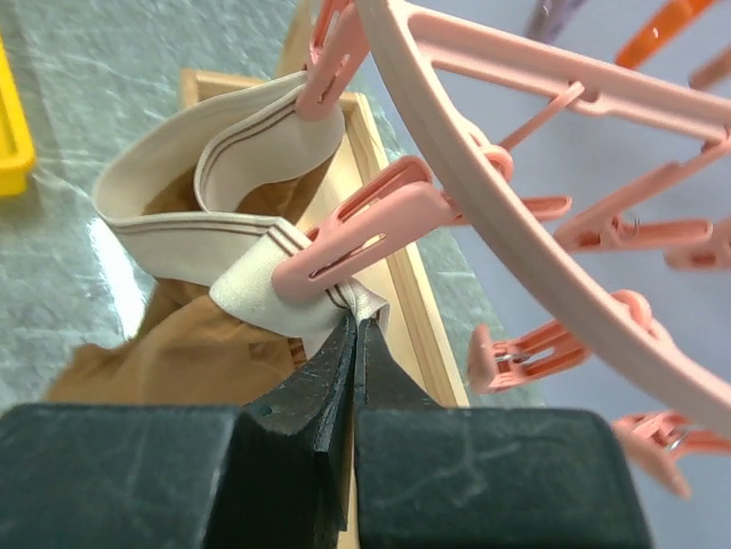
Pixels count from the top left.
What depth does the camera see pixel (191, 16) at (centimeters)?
Approximately 60.1 centimeters
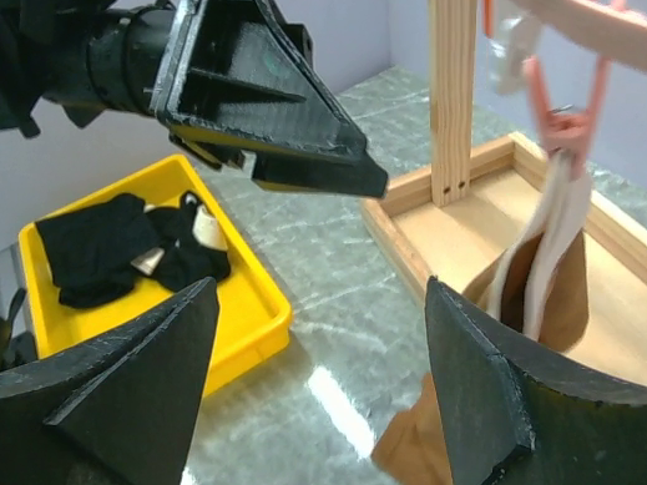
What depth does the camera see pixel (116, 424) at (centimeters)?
Approximately 8.4 centimeters
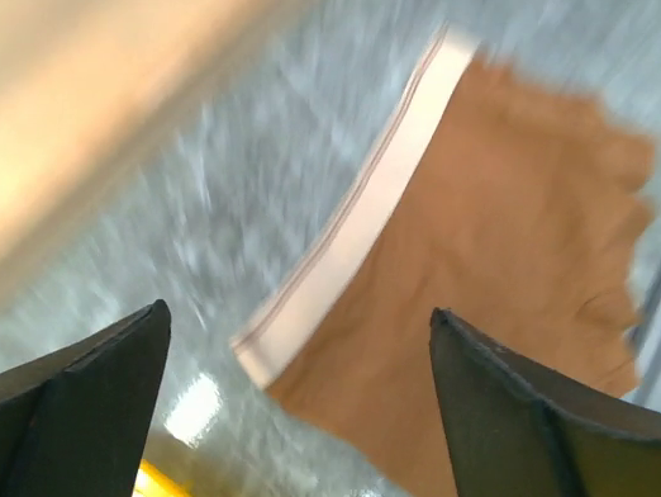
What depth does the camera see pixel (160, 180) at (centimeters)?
Approximately 36.0 centimeters
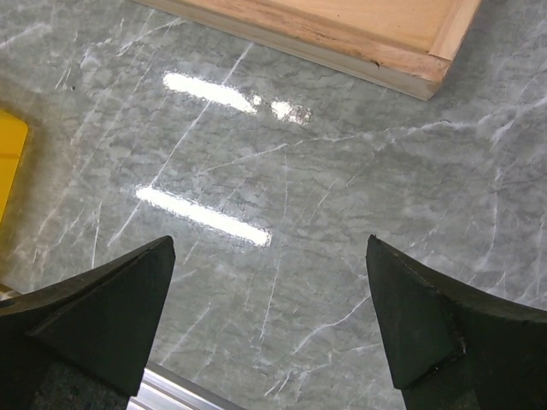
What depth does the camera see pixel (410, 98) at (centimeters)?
Approximately 27.5 centimeters
